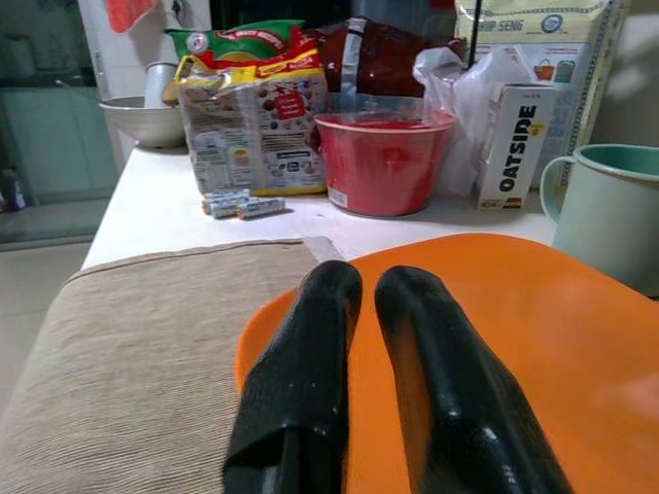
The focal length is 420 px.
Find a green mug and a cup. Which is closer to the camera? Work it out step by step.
Green mug: at (608, 216), depth ≈ 25.8 cm
Cup: at (161, 72), depth ≈ 56.9 cm
Compare the depths: 25.8 < 56.9
Closer: green mug
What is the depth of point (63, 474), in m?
0.156
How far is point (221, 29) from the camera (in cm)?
51.5
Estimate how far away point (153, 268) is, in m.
0.298
